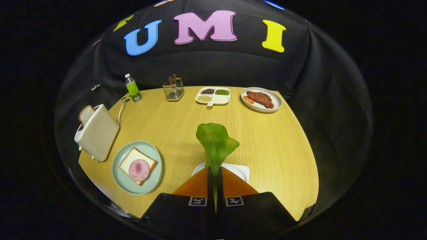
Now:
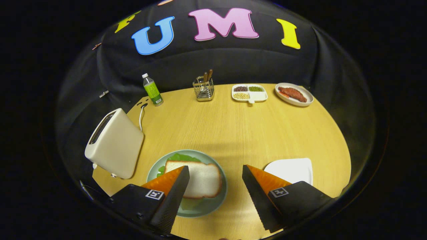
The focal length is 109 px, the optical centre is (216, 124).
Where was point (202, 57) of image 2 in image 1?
[180, 59]
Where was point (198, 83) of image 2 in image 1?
[168, 85]
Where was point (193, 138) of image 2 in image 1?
[152, 133]
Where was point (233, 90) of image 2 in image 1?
[200, 92]
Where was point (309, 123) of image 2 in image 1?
[266, 130]
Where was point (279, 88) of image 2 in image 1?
[247, 92]
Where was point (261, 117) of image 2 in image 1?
[214, 119]
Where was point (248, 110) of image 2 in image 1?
[205, 112]
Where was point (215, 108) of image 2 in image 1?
[178, 108]
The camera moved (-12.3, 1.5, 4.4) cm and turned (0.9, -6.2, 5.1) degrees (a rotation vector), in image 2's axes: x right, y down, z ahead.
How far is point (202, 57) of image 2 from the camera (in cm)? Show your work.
Same point in image 1: (180, 59)
Lens distortion: too large to triangulate
Estimated depth ≈ 51.2 cm
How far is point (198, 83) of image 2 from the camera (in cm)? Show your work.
Same point in image 1: (168, 85)
Lens distortion: too large to triangulate
Estimated depth ≈ 42.6 cm
